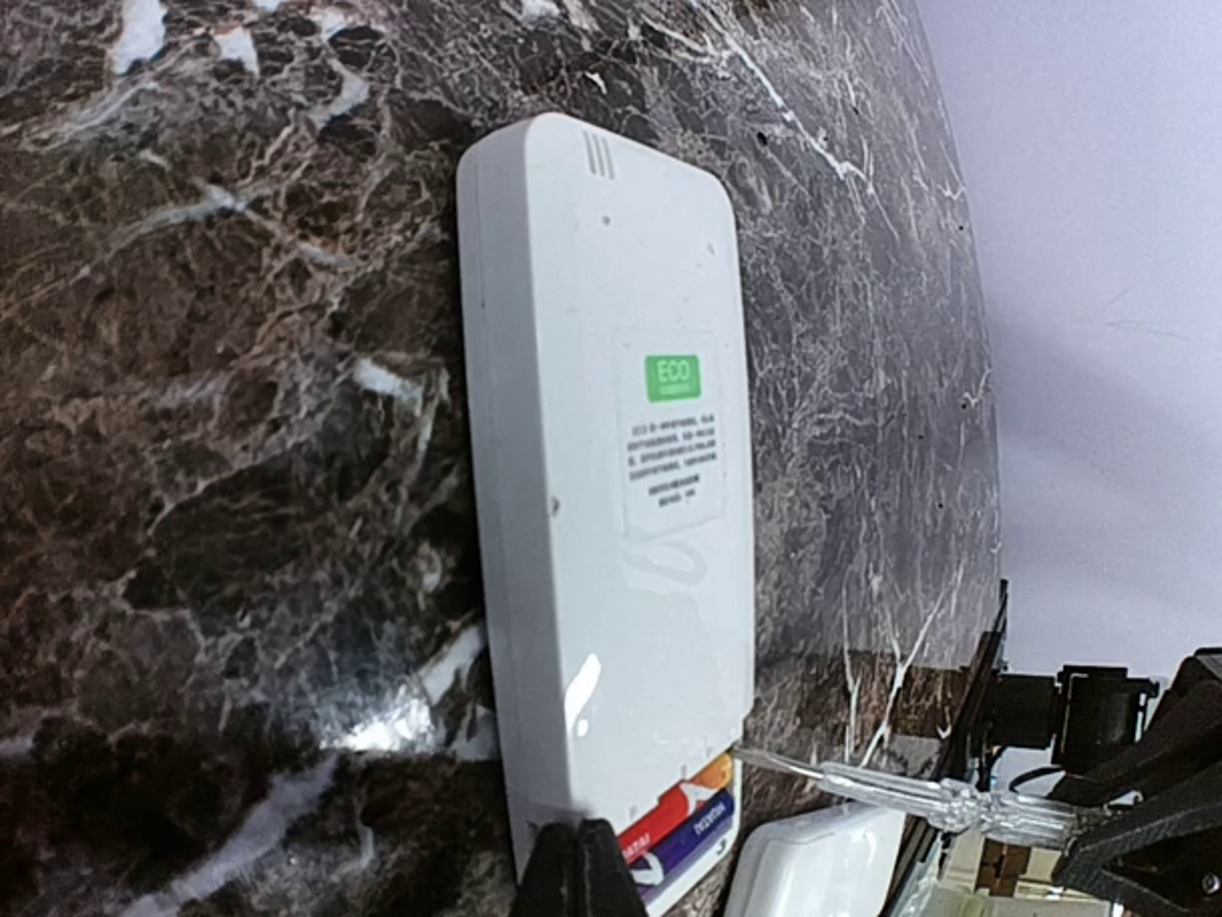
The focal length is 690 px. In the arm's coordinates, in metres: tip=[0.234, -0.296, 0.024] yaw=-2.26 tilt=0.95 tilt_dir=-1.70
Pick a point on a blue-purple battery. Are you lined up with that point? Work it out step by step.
Blue-purple battery: at (706, 827)
Spot straight below the gripper: (510, 821)
Error right in the image ≈ 0.036 m
Error up in the image ≈ -0.012 m
Image right, in the arm's axes = (cos(yaw), sin(yaw)) = (cos(-2.26), sin(-2.26)) = (-0.636, -0.772)
Image up, in the arm's axes = (-sin(yaw), cos(yaw)) = (0.772, -0.636)
Move = error right · image right + error up · image up = 0.036 · (-0.636, -0.772) + (-0.012) · (0.772, -0.636) = (-0.032, -0.020) m
New position = tip + move = (0.234, -0.296) + (-0.032, -0.020) = (0.202, -0.316) m
Length of the move = √((-0.032)² + (-0.020)²) = 0.038 m
Lined up (within 0.02 m)? 0.038 ≥ 0.02, so no
